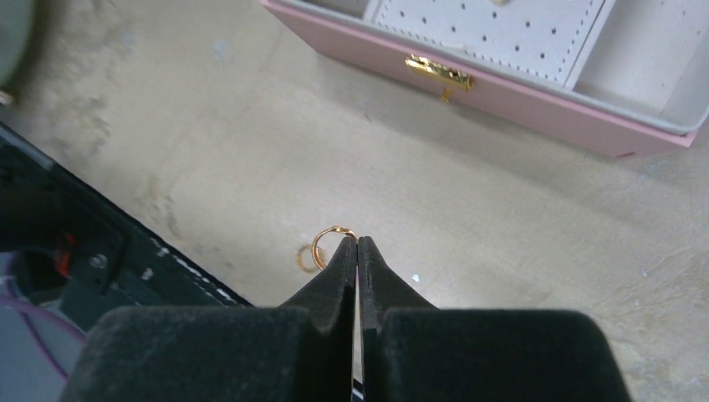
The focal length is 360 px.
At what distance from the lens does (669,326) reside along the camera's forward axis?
222 mm

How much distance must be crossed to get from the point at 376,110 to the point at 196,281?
0.219 meters

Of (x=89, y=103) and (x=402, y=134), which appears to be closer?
(x=402, y=134)

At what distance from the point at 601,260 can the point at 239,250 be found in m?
0.273

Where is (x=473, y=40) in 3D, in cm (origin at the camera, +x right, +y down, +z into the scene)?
(5.6, -8.2, 17.9)

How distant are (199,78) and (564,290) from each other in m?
0.335

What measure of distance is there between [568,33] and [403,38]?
0.076 metres

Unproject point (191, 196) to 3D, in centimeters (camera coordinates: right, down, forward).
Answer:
(-15.3, -1.0, 32.7)

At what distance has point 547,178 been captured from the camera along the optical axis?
0.785ft

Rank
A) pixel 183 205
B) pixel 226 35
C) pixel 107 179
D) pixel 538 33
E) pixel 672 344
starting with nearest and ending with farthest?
pixel 538 33, pixel 672 344, pixel 226 35, pixel 183 205, pixel 107 179

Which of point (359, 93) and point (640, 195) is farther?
point (359, 93)

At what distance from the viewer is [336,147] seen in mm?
283

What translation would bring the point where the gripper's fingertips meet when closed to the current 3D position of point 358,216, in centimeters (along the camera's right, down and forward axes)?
(-0.1, -0.8, 13.1)

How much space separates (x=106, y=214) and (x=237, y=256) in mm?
153

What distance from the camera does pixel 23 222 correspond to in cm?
32.1

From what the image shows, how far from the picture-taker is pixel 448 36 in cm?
18.3

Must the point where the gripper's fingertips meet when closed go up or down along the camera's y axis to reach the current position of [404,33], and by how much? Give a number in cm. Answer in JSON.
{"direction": "up", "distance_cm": 10.6}

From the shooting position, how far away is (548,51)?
6.65 inches

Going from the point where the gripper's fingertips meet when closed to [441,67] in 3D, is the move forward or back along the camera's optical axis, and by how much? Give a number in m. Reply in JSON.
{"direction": "forward", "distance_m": 0.036}

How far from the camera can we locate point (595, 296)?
0.234 m

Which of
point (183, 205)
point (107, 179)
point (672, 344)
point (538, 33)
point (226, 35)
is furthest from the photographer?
point (107, 179)

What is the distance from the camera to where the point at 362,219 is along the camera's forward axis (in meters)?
0.279

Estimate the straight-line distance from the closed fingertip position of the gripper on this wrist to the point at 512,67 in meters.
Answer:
0.114

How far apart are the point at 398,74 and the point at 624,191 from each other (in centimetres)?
16.3

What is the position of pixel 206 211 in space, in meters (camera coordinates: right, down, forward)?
(-0.139, 0.004, 0.323)

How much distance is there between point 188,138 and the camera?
1.069 feet

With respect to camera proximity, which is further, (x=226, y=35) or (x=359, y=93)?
(x=226, y=35)
